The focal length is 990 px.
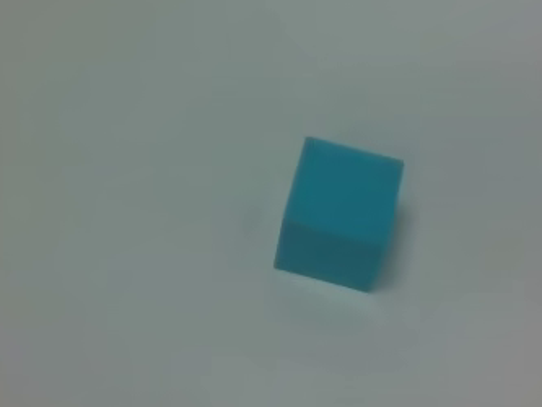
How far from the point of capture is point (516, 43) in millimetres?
491

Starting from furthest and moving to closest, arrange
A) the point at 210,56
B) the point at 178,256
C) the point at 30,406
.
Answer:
1. the point at 210,56
2. the point at 178,256
3. the point at 30,406

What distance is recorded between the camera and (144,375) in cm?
37.4

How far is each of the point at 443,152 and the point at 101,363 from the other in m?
0.18

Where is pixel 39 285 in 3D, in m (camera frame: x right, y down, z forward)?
(-0.091, 0.033, 0.391)

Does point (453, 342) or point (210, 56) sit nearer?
point (453, 342)

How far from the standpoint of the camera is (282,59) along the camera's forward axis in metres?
0.47

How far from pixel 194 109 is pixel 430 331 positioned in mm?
143

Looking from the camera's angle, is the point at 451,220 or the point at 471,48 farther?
the point at 471,48

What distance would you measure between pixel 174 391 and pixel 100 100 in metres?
0.14

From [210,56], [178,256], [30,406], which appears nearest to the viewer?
[30,406]

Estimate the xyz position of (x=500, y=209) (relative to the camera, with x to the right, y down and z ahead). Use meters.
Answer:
(0.098, 0.002, 0.433)

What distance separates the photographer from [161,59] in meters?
0.47

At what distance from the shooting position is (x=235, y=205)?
0.42m

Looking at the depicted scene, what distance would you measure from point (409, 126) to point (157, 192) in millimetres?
121

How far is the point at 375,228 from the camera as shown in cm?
37.7

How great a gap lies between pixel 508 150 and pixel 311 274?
0.379ft

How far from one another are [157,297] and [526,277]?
15.0 cm

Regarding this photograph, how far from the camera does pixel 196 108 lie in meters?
0.45

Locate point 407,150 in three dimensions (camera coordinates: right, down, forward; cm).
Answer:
(6.1, -2.4, 44.6)

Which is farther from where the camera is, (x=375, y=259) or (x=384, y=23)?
(x=384, y=23)

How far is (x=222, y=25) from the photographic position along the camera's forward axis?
480mm

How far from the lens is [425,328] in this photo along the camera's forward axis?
39.7cm
